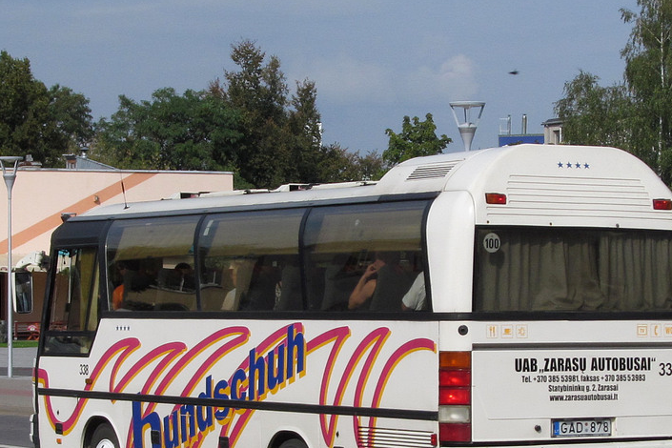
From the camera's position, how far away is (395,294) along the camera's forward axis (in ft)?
34.7

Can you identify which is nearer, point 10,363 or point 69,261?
point 69,261

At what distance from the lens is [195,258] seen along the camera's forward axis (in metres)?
12.6

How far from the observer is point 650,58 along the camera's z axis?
63657 mm

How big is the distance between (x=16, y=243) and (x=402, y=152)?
60.5ft

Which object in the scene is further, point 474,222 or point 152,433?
point 152,433

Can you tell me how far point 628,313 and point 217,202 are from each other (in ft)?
12.9

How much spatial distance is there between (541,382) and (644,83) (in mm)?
55253

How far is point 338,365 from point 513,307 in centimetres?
156

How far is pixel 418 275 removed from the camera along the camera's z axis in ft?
34.0

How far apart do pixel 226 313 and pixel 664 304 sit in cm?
376

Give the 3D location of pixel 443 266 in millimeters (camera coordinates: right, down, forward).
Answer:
(775, 305, 10140)

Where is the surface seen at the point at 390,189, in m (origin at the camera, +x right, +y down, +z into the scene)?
(0.42, -0.27, 10.94)

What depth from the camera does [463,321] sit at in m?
10.1

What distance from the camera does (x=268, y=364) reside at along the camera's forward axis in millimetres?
11798

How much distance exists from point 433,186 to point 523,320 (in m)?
1.21

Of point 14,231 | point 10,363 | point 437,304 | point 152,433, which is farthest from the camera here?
point 14,231

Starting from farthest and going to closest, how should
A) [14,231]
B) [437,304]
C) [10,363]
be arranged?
[14,231]
[10,363]
[437,304]

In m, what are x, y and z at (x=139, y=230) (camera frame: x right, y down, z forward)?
(-1.88, 0.06, 13.54)

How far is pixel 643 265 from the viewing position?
10.9 meters

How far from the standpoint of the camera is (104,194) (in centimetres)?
6604

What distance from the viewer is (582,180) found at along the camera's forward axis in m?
10.7
